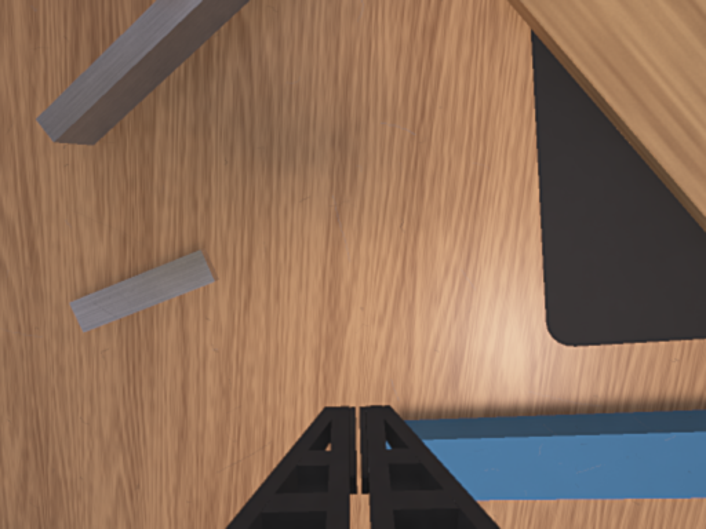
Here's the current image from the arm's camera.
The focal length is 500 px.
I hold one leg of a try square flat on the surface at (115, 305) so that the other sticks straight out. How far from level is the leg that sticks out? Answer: Approx. 90°
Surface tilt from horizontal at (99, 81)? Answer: Approx. 0°
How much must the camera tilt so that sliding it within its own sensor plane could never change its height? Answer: Approx. 13°
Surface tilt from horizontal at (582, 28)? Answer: Approx. 0°
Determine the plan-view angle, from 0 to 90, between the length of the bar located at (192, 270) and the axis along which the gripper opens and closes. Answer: Approx. 20°
